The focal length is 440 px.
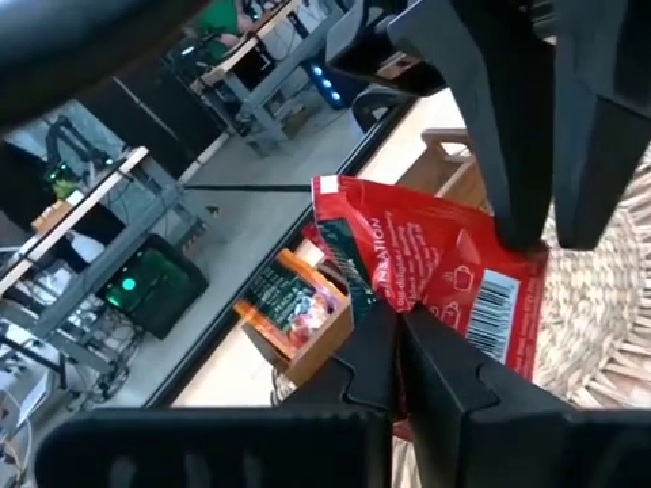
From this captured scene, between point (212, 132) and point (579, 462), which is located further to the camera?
point (212, 132)

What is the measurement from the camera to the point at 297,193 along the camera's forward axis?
9.441ft

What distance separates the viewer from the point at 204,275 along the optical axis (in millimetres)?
2904

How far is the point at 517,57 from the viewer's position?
4.91 inches

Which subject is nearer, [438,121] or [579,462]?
[579,462]

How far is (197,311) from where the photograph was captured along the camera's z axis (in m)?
2.63

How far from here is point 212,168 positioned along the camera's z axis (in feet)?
15.32

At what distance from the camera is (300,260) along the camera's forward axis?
1.184ft

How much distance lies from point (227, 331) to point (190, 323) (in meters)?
2.20

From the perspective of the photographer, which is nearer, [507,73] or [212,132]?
[507,73]

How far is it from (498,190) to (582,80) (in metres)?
0.03

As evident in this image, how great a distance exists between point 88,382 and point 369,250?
10.555 feet

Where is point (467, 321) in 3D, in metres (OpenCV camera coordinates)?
(0.036, 0.020, 0.108)

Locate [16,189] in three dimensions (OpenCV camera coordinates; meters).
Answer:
(-1.958, -0.349, 2.938)

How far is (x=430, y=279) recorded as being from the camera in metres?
0.11

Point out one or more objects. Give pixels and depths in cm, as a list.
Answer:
- red tea sachet (431, 277): 10.6 cm

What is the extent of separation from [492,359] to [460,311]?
1.46 inches

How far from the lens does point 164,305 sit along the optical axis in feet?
8.83
